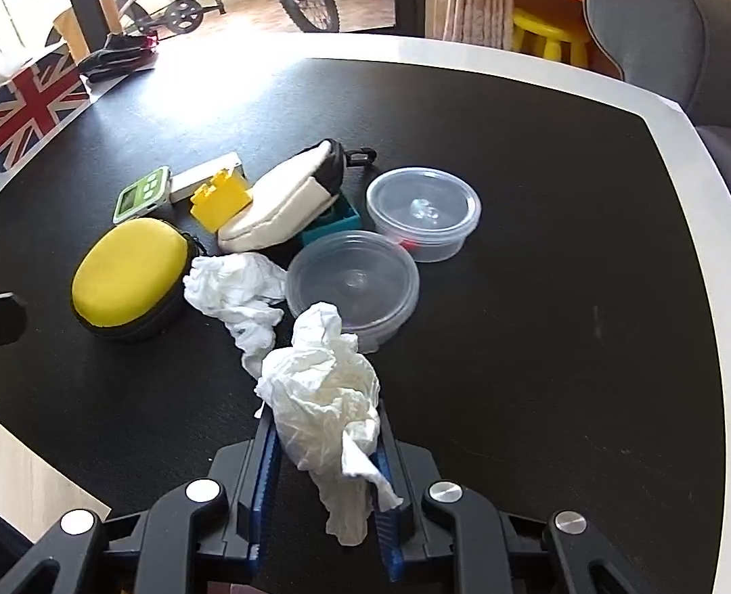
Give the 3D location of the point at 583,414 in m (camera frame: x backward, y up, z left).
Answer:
(-0.168, -0.052, -0.102)

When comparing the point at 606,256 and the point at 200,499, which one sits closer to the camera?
the point at 200,499

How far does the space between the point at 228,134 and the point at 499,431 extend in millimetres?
299

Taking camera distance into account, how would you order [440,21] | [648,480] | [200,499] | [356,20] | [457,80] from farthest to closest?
1. [356,20]
2. [440,21]
3. [457,80]
4. [648,480]
5. [200,499]

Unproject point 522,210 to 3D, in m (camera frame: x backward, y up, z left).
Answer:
(-0.246, 0.054, -0.100)

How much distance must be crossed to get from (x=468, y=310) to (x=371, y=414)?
11.5cm

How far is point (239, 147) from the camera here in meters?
0.301

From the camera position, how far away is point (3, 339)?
0.103 metres

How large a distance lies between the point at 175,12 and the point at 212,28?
0.185m

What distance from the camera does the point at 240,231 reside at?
19.4cm

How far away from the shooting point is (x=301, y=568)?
135 millimetres

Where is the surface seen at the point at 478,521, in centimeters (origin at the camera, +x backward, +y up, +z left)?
(-6.9, -4.2, -2.3)

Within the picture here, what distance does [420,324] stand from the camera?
0.656 ft

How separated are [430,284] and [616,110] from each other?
315 mm

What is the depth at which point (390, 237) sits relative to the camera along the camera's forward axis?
205 mm

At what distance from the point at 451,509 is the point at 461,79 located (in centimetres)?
39.2

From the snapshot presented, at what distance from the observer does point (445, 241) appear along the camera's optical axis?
0.652 feet

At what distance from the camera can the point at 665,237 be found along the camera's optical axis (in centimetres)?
23.3

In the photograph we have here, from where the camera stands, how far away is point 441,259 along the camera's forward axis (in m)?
0.217

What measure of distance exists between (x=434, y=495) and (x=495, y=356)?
0.397 feet

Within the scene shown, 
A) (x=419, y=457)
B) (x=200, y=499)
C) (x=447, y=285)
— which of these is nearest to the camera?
(x=200, y=499)

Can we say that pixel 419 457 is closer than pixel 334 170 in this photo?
Yes

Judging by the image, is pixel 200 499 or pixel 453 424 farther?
pixel 453 424
